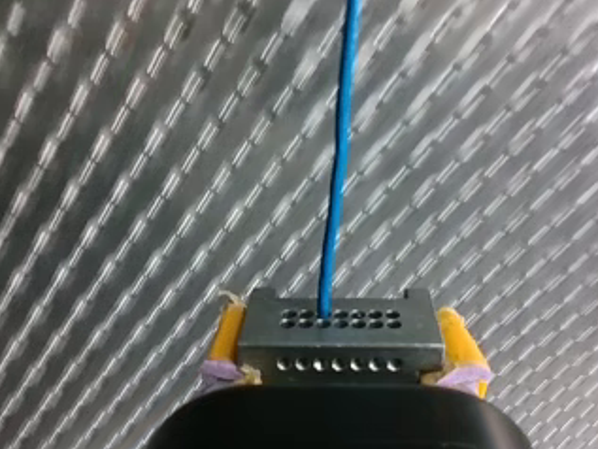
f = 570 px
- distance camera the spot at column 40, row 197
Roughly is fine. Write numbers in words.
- two hundred thirty millimetres
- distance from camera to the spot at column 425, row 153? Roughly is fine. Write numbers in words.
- two hundred twenty-two millimetres
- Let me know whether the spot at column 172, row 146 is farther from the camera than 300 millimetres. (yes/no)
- no
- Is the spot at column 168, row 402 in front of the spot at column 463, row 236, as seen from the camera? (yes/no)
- no
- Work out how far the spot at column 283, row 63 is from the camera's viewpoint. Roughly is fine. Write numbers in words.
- two hundred one millimetres
